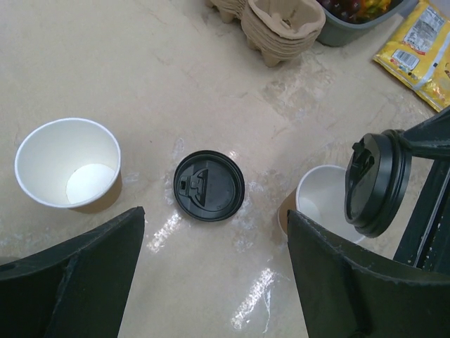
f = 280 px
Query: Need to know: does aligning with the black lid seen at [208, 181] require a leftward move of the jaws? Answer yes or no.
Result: Yes.
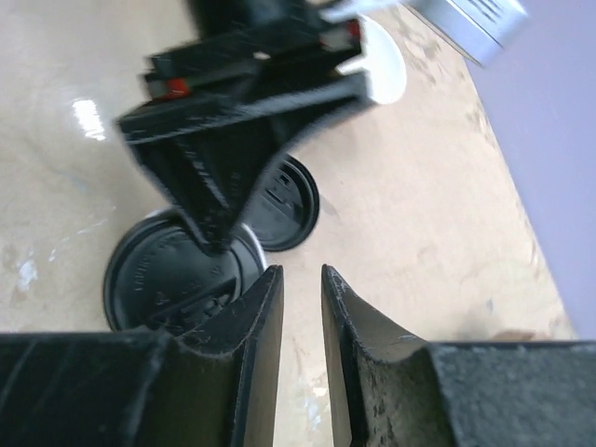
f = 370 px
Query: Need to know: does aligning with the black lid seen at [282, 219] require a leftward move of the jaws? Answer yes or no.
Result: Yes.
